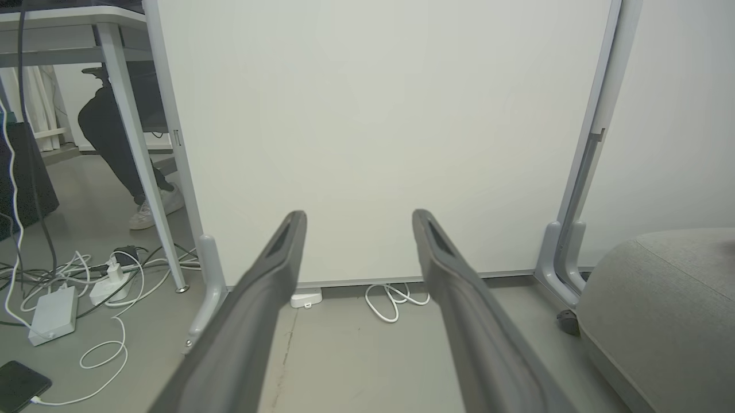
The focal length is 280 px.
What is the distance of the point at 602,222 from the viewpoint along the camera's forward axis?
798 mm

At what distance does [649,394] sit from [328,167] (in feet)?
2.409

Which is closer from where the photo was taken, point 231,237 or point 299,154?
point 299,154

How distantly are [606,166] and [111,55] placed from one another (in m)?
1.318

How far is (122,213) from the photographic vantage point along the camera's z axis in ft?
4.815

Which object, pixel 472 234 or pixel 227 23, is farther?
pixel 472 234

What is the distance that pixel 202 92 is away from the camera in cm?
59.0

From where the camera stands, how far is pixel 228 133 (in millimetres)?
627

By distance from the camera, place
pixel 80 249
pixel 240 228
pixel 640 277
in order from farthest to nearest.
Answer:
pixel 80 249 → pixel 240 228 → pixel 640 277

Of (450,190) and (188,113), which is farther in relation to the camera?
(450,190)

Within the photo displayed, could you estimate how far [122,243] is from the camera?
118.9cm

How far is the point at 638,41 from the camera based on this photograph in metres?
0.610

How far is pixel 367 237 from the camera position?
754mm

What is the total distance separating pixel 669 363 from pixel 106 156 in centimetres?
182.0

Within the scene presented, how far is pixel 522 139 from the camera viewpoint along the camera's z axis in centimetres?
68.5

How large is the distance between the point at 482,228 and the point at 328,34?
0.614 meters

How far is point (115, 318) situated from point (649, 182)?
1567 millimetres

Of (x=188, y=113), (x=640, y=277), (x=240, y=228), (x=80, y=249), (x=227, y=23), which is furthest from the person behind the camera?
(x=80, y=249)

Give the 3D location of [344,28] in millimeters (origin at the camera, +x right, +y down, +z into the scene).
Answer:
(-46, -347, 566)

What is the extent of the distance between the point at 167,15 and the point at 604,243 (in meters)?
1.262

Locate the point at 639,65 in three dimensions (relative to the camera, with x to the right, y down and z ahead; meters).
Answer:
(0.647, -0.317, 0.631)

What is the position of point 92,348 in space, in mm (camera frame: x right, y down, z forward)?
(-703, 385, 669)

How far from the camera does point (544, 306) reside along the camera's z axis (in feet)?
2.634
